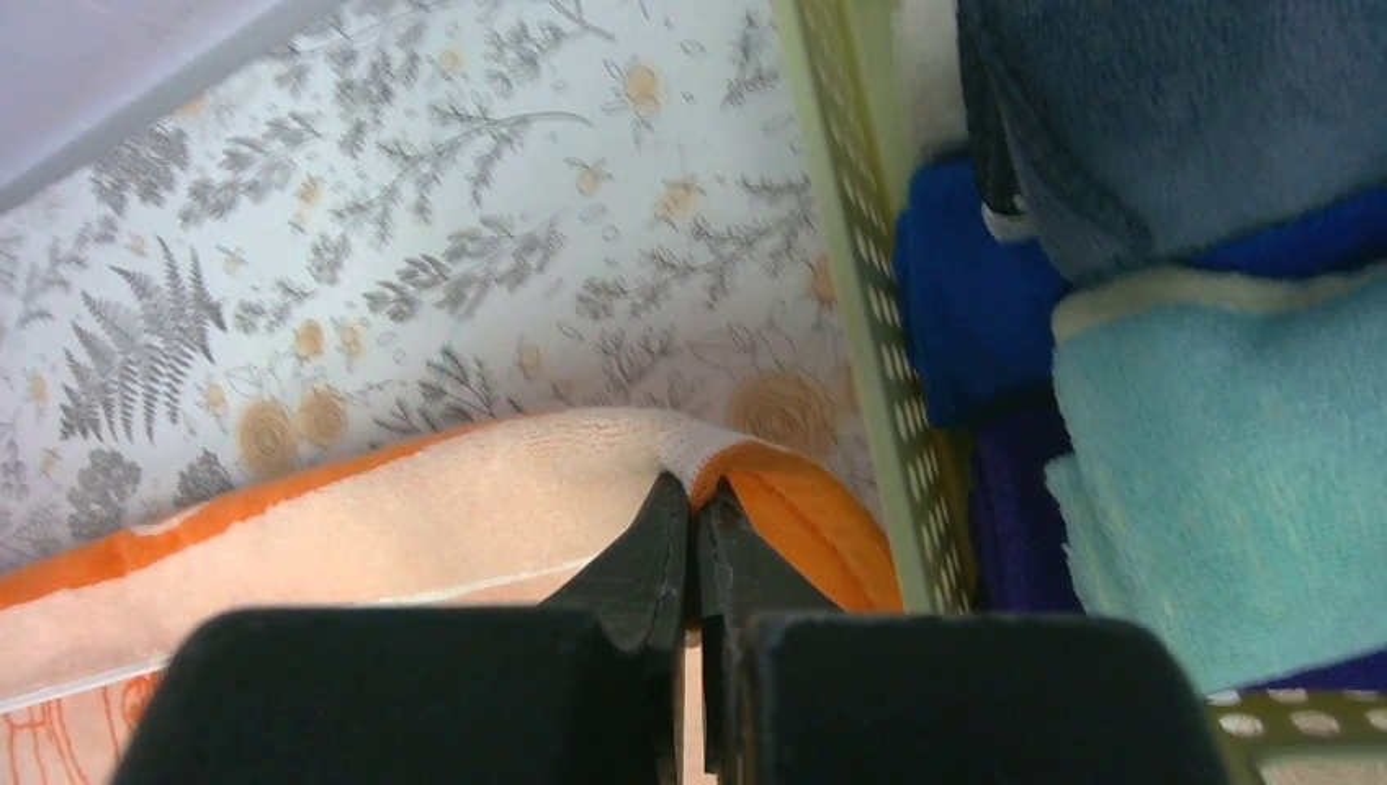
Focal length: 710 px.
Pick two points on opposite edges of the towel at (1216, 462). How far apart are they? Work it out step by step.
Real span ≈ 7.4 cm
Edges: (1216, 275), (1216, 687)
Span in the image = 687 - 275 = 412 px
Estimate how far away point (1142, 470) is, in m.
0.117
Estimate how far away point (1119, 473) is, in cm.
11.9
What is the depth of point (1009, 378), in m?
0.180
